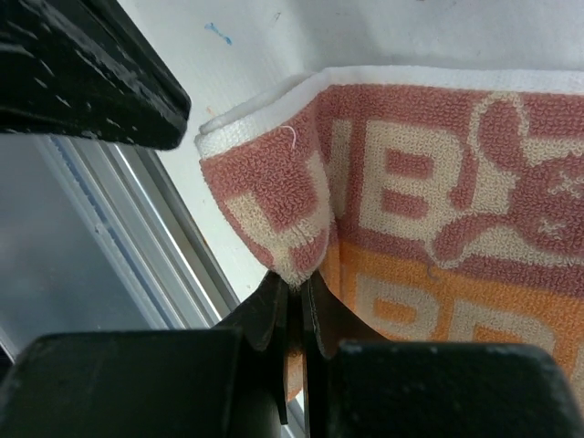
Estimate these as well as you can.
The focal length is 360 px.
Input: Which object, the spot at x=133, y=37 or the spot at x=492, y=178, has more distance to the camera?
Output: the spot at x=492, y=178
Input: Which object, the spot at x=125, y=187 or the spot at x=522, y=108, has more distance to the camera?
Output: the spot at x=125, y=187
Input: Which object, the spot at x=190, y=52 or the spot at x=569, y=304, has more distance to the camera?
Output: the spot at x=190, y=52
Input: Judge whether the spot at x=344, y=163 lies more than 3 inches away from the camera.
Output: yep
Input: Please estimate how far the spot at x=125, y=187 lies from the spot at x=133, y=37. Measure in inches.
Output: 7.5 inches
